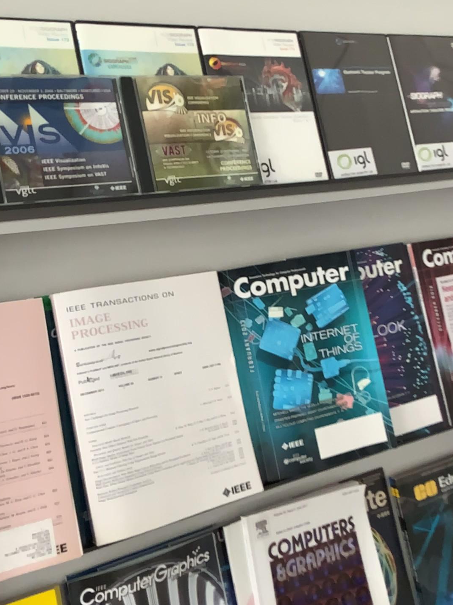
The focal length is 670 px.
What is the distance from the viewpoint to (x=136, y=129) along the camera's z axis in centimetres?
68

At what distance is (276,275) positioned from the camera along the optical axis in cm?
89

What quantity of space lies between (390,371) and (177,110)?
0.48 meters

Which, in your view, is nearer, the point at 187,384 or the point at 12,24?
the point at 12,24

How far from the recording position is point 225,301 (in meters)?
0.87

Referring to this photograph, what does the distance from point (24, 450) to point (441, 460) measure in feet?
2.38

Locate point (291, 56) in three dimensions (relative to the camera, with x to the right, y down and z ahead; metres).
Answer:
(0.08, -0.29, 0.79)

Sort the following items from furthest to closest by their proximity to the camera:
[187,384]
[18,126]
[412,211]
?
1. [412,211]
2. [187,384]
3. [18,126]

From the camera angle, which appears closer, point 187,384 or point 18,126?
point 18,126

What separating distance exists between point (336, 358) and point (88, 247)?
0.35 m

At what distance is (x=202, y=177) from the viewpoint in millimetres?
705

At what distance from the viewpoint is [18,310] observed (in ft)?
2.43

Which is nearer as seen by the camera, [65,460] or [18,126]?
[18,126]

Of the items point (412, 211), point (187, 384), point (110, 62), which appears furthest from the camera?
point (412, 211)

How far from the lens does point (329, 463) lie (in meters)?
0.90

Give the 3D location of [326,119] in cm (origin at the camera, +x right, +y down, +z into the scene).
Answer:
(12, -22, 80)

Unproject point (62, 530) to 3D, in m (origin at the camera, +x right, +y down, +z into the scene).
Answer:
(-0.17, 0.24, 0.72)

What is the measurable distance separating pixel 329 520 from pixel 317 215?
1.50 ft

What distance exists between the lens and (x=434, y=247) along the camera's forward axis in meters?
1.03

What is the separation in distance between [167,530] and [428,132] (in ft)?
2.09

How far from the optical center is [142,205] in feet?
2.28

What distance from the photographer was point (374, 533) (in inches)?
43.0

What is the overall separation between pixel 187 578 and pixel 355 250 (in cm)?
50
